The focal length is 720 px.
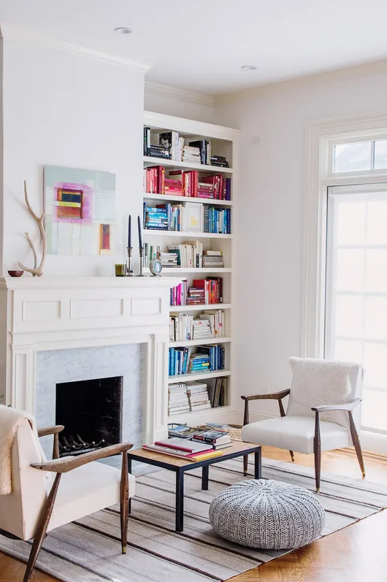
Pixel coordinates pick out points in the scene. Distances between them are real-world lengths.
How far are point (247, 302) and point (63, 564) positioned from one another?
3.52m

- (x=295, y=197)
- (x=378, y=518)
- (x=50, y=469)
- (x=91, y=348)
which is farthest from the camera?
(x=295, y=197)

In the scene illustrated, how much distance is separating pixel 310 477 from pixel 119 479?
1849 mm

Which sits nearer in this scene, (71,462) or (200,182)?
(71,462)

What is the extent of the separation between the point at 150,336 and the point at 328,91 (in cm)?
252

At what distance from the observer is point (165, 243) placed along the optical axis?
6449 mm

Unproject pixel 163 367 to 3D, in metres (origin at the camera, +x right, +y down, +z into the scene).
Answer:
(-0.24, 0.60, 5.62)

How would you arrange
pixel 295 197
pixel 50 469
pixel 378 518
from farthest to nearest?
pixel 295 197 → pixel 378 518 → pixel 50 469

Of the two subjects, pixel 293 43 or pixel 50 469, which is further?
pixel 293 43

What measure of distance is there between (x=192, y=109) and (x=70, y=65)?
1.79 meters

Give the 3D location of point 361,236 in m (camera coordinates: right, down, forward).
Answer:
(1.37, -0.44, 5.88)

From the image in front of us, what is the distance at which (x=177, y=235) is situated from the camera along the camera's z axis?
6.27m

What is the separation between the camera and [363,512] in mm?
4351

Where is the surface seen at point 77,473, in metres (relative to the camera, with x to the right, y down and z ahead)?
(-0.59, 0.94, 3.70)

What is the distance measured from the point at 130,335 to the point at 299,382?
1.30 meters

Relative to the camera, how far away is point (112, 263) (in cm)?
549

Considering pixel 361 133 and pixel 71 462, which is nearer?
pixel 71 462

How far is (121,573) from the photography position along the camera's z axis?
3.47 meters

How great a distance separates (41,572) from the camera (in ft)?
11.4

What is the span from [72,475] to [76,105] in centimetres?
277

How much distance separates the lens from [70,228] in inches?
203

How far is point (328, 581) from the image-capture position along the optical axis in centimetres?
343

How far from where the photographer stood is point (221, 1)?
170 inches
